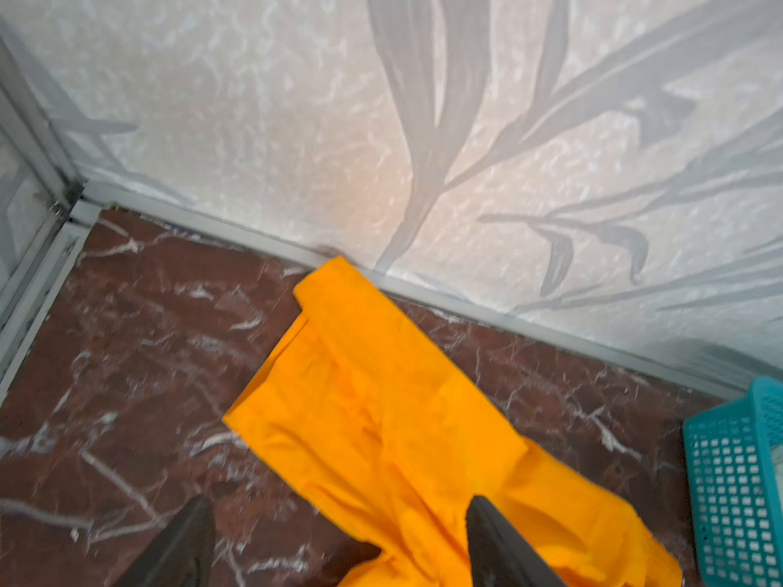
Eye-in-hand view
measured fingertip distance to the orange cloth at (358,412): 297 mm
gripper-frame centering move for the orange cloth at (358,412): right 19 mm, then down 174 mm
